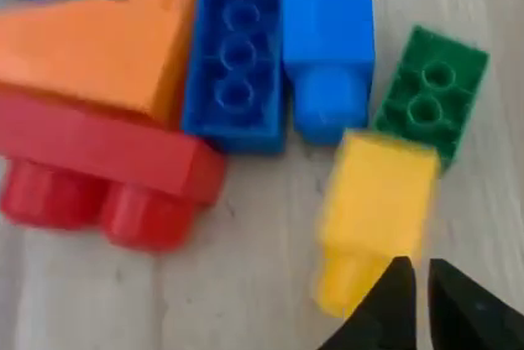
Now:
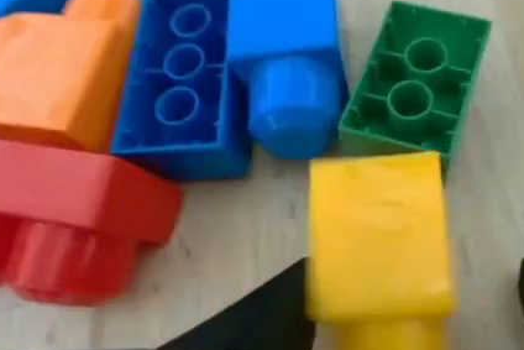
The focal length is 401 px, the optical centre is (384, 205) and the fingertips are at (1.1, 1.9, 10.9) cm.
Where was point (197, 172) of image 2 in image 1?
[245, 149]
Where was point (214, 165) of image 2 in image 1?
[262, 145]
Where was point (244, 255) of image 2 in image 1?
[279, 218]
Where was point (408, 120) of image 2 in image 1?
[421, 127]
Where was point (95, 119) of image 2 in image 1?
[164, 98]
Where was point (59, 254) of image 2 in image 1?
[141, 211]
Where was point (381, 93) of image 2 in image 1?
[402, 101]
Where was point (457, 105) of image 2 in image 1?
[460, 120]
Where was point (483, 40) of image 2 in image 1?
[483, 70]
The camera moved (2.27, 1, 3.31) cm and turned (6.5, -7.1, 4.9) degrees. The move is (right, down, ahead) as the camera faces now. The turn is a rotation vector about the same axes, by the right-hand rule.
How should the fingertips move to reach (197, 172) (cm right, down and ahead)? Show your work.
Same point in image 1: (245, 149)
Lens distortion: small
Without the rotation = (245, 149) rotated by (-6.5, 7.1, -4.9) degrees = (297, 205)
Shift in x = 297 - 197 = 100 px
Pixels from centre = 297 - 384 = -87 px
Depth = (focal length * move right - pixels from centre * move ahead) / shift = (401 * 2.27 - (-87) * 3.31) / 100 = (910.27 - (-287.97)) / 100 = 1198.24 / 100 = 12.0 cm
Right of the camera = (x - centre x) * depth / focal length = (197 - 384) * 12.0 / 401 = -5.6 cm
Down from the camera = (y - centre y) * depth / focal length = (172 - 205) * 12.0 / 401 = -1.0 cm
From the fingertips = (right, down, depth) - fingertips = (-5.6, -1.0, 12.0) - (1.1, 1.9, 10.9) = (-6.7, -2.9, 1.1) cm
If I closed now, would that point be between the fingertips? no
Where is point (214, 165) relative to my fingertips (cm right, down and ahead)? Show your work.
Same point in image 1: (262, 145)
Lens distortion: small
Without the rotation = (262, 145) rotated by (-6.5, 7.1, -4.9) degrees = (313, 200)
Shift in x = 313 - 214 = 99 px
Pixels from centre = 313 - 384 = -71 px
Depth = (focal length * move right - pixels from centre * move ahead) / shift = (401 * 2.27 - (-71) * 3.31) / 99 = (910.27 - (-235.01)) / 99 = 1145.28 / 99 = 11.6 cm
Right of the camera = (x - centre x) * depth / focal length = (214 - 384) * 11.6 / 401 = -4.9 cm
Down from the camera = (y - centre y) * depth / focal length = (165 - 205) * 11.6 / 401 = -1.2 cm
From the fingertips = (right, down, depth) - fingertips = (-4.9, -1.2, 11.6) - (1.1, 1.9, 10.9) = (-6.0, -3.1, 0.7) cm
If I closed now, would that point be between the fingertips? no
